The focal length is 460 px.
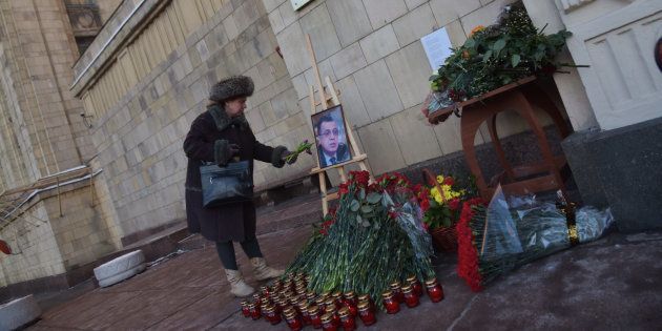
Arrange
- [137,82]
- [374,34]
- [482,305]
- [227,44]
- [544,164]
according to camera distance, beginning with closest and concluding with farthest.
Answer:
[482,305]
[544,164]
[374,34]
[227,44]
[137,82]

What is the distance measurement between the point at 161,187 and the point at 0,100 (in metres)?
9.17

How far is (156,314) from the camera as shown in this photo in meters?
4.16

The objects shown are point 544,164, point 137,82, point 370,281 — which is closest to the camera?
point 370,281

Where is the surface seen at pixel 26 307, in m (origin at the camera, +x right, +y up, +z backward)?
(-4.21, -1.96, -6.31)

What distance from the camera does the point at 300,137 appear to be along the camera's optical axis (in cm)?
676

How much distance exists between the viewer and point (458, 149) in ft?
13.0

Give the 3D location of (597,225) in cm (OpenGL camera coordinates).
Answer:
(141, -32, -241)

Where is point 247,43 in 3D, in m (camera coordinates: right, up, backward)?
(-1.27, 1.86, -6.96)

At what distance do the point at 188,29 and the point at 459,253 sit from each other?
715cm

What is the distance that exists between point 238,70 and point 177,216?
4248 millimetres

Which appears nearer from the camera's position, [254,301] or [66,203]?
[254,301]

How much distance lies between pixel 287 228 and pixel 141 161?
6252mm

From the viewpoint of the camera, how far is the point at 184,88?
8.51 m

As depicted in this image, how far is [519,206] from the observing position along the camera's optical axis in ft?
8.66

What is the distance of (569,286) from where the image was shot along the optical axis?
2.00m

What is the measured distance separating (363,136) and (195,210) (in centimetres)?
186

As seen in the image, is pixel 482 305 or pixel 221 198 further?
pixel 221 198

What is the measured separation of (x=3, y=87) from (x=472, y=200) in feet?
54.5

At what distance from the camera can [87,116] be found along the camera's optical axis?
501 inches

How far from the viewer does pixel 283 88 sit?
6785mm

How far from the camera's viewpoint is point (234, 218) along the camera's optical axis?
11.8 ft

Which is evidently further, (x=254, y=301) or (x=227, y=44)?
(x=227, y=44)
